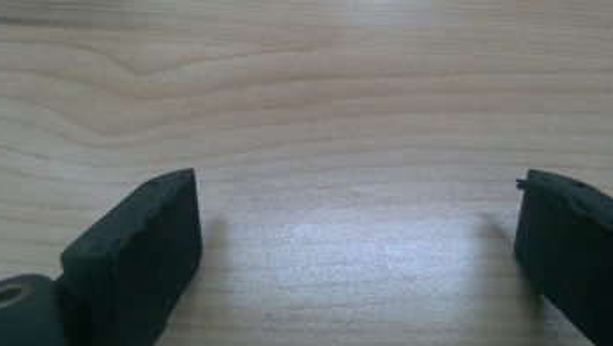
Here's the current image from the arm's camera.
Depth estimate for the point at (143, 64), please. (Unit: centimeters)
13.9 cm.

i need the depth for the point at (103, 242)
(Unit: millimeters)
63 mm.

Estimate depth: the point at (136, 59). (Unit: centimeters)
14.0 cm.

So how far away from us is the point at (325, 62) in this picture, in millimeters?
136 mm.

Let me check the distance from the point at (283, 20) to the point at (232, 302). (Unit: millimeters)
104 mm.

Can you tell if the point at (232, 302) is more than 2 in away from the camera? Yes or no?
Yes.

